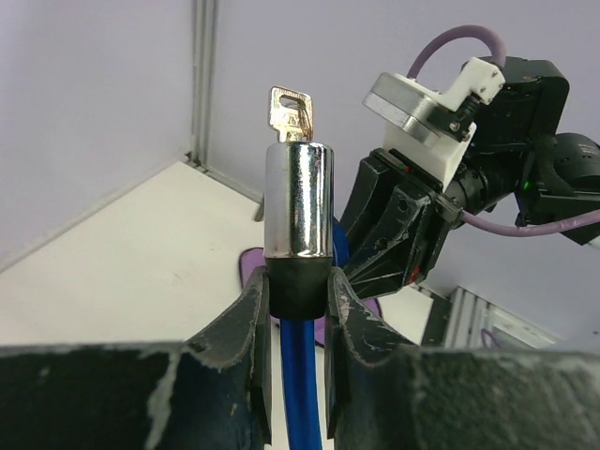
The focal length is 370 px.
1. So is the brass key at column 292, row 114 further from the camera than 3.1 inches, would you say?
yes
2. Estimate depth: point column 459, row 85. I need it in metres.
0.195 metres
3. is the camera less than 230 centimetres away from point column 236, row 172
yes
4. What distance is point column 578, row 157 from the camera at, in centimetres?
28.4 centimetres
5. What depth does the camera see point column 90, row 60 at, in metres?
0.586 metres
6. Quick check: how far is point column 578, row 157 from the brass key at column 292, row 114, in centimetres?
27.0 centimetres
